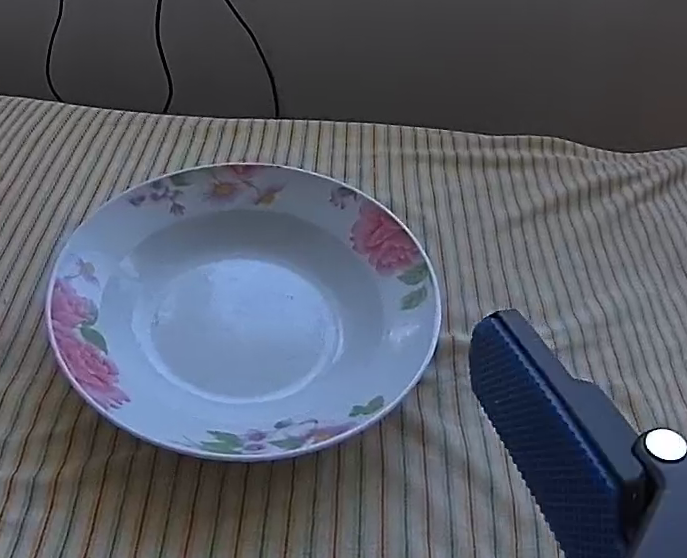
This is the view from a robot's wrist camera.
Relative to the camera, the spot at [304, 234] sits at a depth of 33 cm.
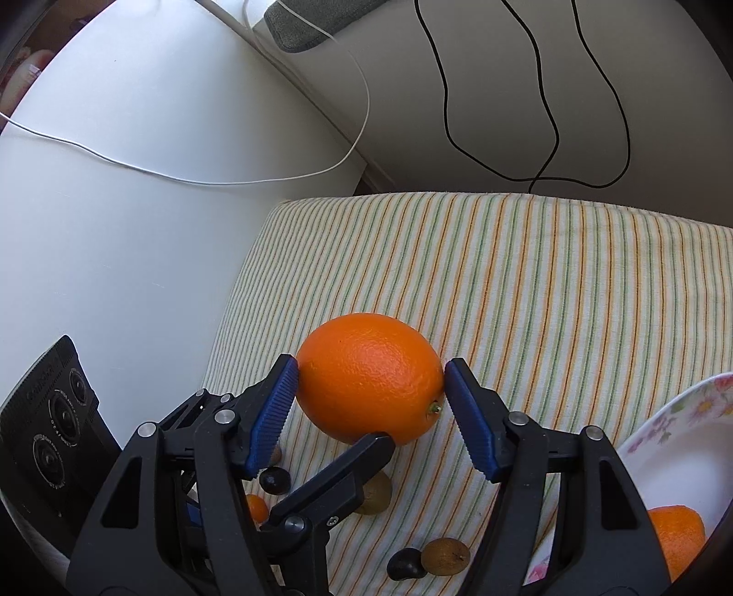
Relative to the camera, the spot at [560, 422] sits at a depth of 10 cm.
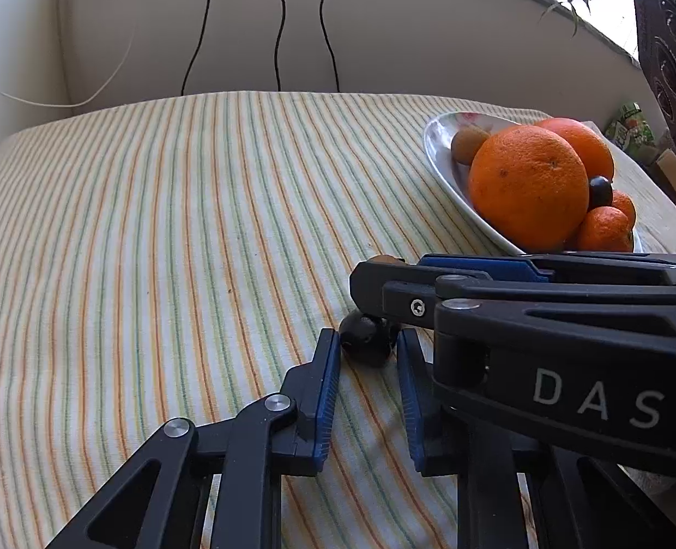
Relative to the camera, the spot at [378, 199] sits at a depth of 19 cm.
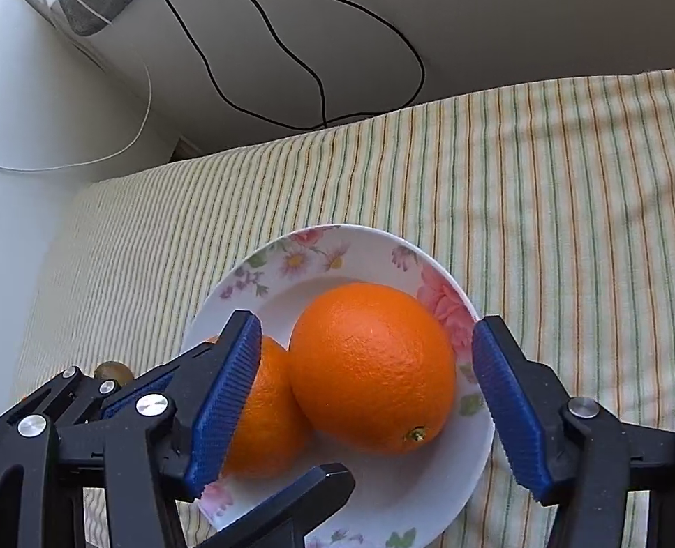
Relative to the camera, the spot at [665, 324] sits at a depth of 15 cm.
